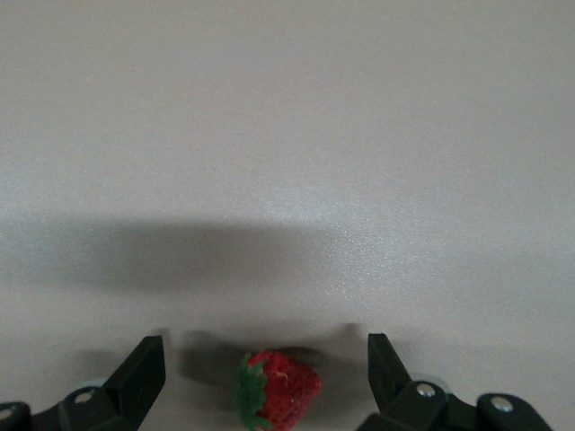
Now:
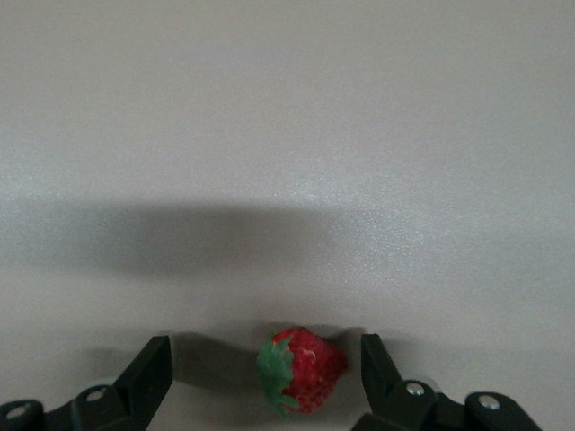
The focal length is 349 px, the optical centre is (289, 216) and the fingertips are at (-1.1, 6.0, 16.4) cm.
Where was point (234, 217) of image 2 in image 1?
[222, 234]
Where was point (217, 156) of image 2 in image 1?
[211, 170]
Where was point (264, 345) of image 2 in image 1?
[240, 367]
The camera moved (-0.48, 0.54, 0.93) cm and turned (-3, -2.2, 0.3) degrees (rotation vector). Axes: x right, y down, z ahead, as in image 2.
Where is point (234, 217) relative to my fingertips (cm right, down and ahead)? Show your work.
In image 1: (222, 234)
Lens distortion: small
With the camera's turn undone = (222, 234) rotated by (3, 2.2, -0.3) degrees = (236, 216)
Disparity in x = 236 - 234 = 2 px, too small to triangulate
Depth by eye ~ 15.3 cm
Right of the camera = (x - centre x) * depth / focal length = (234 - 289) * 15.3 / 349 = -2.4 cm
Down from the camera = (y - centre y) * depth / focal length = (217 - 216) * 15.3 / 349 = 0.0 cm
Offset = (right, down, depth) - fingertips = (-2.4, 0.0, 15.3) - (-1.1, 6.0, 16.4) = (-1.3, -6.0, -1.1) cm
Between the fingers? no
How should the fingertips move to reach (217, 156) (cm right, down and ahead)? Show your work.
In image 1: (211, 170)
Lens distortion: small
With the camera's turn undone = (211, 170) rotated by (3, 2.2, -0.3) degrees = (224, 152)
Disparity in x = 224 - 217 = 7 px, too small to triangulate
Depth by eye ~ 15.5 cm
Right of the camera = (x - centre x) * depth / focal length = (217 - 289) * 15.5 / 349 = -3.2 cm
Down from the camera = (y - centre y) * depth / focal length = (156 - 216) * 15.5 / 349 = -2.7 cm
Offset = (right, down, depth) - fingertips = (-3.2, -2.7, 15.5) - (-1.1, 6.0, 16.4) = (-2.1, -8.7, -0.9) cm
Between the fingers? no
